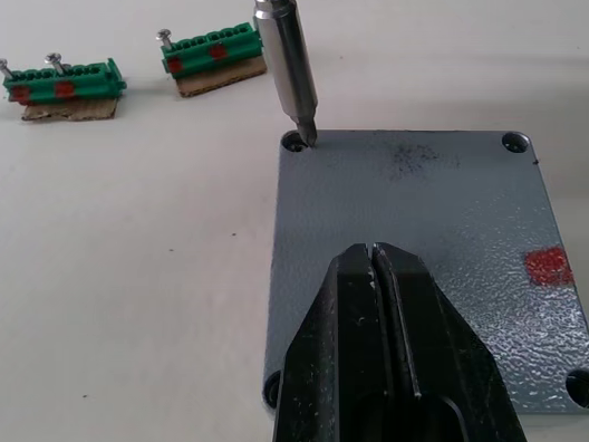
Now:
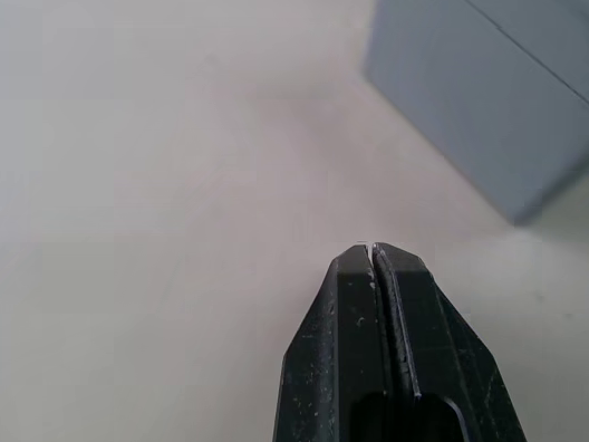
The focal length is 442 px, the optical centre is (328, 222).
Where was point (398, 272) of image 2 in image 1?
on the gripper
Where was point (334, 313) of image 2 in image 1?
on the gripper
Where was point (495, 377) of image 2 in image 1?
on the gripper
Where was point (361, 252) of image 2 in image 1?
on the gripper
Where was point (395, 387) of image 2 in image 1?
on the gripper
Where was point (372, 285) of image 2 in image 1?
on the gripper
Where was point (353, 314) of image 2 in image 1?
on the gripper
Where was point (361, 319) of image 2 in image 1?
on the gripper
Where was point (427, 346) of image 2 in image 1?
on the gripper
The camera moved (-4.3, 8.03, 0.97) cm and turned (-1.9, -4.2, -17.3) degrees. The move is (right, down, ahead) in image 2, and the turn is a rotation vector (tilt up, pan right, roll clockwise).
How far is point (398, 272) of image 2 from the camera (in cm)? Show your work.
In image 1: it moves with the camera, so can't triangulate
Depth ≈ 7.5 cm
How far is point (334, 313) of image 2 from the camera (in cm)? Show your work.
In image 1: it moves with the camera, so can't triangulate
Depth ≈ 6.8 cm
